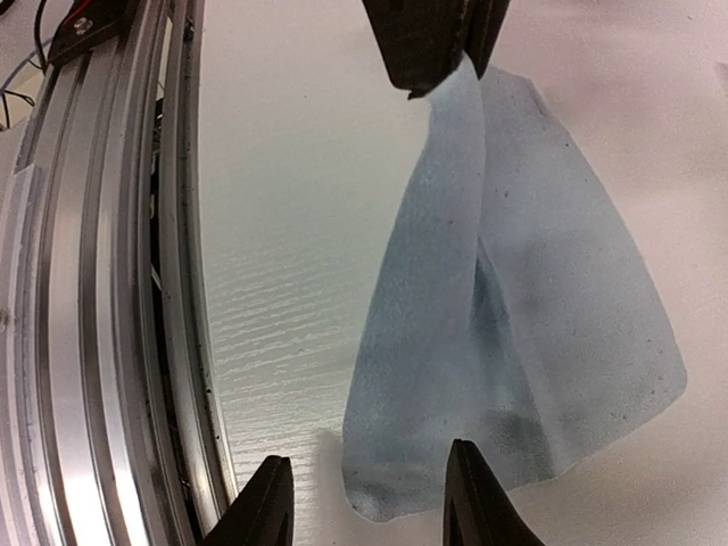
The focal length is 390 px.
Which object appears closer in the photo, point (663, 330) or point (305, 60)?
point (663, 330)

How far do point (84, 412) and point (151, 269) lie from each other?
0.230ft

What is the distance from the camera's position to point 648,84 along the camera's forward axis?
0.485 ft

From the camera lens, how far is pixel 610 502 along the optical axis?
0.320ft

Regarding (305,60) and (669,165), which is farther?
(305,60)

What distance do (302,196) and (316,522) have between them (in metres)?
0.116

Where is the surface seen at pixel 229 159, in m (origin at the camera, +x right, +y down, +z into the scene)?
(-0.054, -0.049, 0.156)

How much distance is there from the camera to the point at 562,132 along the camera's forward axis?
14.3cm

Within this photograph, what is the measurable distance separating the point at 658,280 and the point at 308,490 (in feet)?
0.482

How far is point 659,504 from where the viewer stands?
0.093 m

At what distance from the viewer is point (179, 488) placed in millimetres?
125

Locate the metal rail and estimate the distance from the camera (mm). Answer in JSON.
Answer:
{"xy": [104, 286], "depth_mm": 131}

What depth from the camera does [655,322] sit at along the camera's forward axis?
4.50 inches

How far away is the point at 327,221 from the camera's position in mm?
141

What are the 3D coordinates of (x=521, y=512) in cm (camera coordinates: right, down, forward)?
(5.3, 7.6, 10.2)

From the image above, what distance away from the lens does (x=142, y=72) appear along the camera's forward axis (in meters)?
0.178

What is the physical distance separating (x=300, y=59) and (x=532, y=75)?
0.367ft

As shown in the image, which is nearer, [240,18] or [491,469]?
[491,469]
